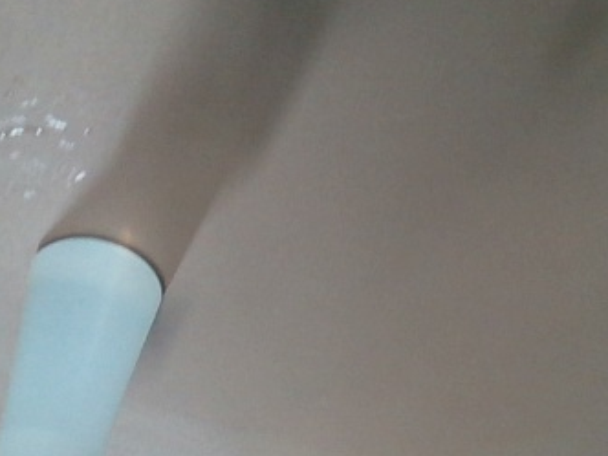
(1) I'm trying to tell which is farther from the camera, the spot at pixel x=374, y=167 or the spot at pixel x=383, y=418. Tell me briefly.
Solution: The spot at pixel x=383, y=418 is the more distant one.
(2) Which is at less depth: the spot at pixel x=154, y=76 or the spot at pixel x=108, y=191? Tell me briefly.
Solution: Looks like the spot at pixel x=154, y=76.
(3) Quick one: depth of the spot at pixel x=184, y=39? Roughly is fine. Tell me briefly.
Solution: The camera is 285 millimetres from the spot at pixel x=184, y=39.
(4) What is the direct line distance between the spot at pixel x=345, y=180 and the spot at pixel x=4, y=90? Roughly is fine. Tell me briefly.
Solution: Approximately 151 millimetres.
(5) Find the distance between the spot at pixel x=4, y=90 and the camera. Roughly is fine. Tell me briefly.
Solution: About 307 millimetres.
(6) How far is the spot at pixel x=345, y=180 from where the picture was taken? Roughly is fine. Tell me briefly.
Solution: It's roughly 333 millimetres from the lens.
